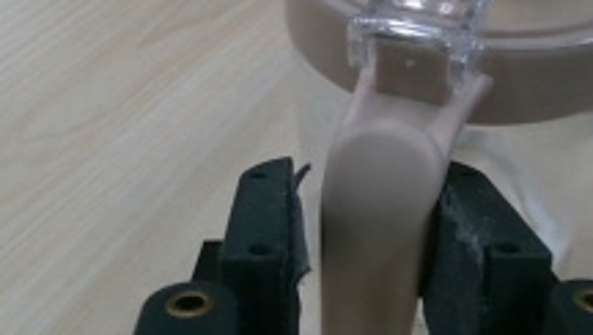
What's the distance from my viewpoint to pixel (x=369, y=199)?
I'd say 7.7 cm.

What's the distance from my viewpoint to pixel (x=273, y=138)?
I'd say 22.2 cm.

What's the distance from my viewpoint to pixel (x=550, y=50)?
I'd say 8.3 cm.

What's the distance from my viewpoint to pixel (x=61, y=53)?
I'd say 26.7 cm.

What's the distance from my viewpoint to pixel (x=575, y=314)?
I'd say 6.7 cm.

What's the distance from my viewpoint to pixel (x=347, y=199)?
I'd say 7.9 cm.

